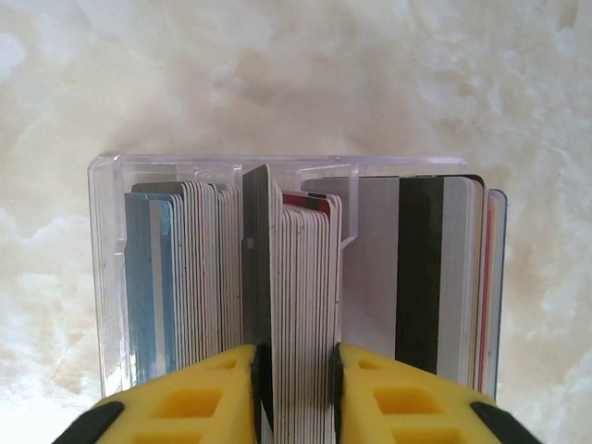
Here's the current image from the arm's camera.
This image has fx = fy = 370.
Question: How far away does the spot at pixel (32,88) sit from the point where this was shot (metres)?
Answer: 0.130 metres.

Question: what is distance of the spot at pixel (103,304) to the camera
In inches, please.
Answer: 5.7 inches.

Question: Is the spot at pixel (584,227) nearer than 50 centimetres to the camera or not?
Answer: Yes.

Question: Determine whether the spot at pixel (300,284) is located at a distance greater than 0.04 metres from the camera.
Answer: Yes.

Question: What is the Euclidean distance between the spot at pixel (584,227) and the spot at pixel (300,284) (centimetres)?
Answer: 20.8 centimetres.

